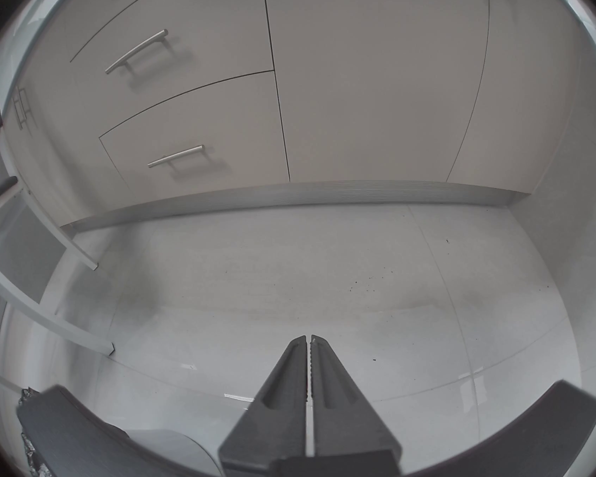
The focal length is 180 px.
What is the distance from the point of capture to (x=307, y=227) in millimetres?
456

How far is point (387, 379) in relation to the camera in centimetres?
22.8

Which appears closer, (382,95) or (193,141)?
(382,95)

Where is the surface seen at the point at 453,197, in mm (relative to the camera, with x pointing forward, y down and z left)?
(439, -127, -469)

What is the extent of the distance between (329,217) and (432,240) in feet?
0.883

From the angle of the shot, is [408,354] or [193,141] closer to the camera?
[408,354]

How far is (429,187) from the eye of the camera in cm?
41.7

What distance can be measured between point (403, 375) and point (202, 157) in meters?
0.553

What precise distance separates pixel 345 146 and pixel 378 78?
13.5cm

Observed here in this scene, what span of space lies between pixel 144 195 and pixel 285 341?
0.520 meters

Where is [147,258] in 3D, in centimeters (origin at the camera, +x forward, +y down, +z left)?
(44.3, 5.6, 43.9)

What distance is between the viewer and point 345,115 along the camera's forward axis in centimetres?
27.3

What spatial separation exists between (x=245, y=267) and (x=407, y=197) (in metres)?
0.465

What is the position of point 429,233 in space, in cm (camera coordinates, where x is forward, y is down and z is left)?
(40.6, -1.4, -33.6)

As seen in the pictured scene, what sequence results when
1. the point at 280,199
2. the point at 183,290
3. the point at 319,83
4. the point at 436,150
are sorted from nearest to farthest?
the point at 319,83
the point at 436,150
the point at 183,290
the point at 280,199

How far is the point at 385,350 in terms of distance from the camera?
0.851 ft

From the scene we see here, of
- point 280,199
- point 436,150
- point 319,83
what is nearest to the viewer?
point 319,83

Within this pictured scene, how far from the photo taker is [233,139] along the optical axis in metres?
0.316

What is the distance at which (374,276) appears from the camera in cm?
35.1

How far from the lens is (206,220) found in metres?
0.519

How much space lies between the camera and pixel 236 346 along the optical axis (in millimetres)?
287

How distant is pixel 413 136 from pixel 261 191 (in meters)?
0.366

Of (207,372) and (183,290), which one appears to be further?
(183,290)
